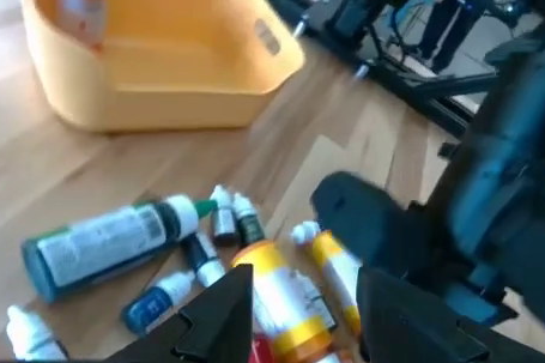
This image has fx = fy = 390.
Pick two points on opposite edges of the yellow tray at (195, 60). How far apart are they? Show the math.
True size ≈ 20.6 cm
Opposite edges: (35, 65), (302, 65)
Size in the image = 302 − 35 = 267 px
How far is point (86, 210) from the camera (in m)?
0.26
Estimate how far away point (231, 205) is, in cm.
29.4
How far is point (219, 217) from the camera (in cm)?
28.1
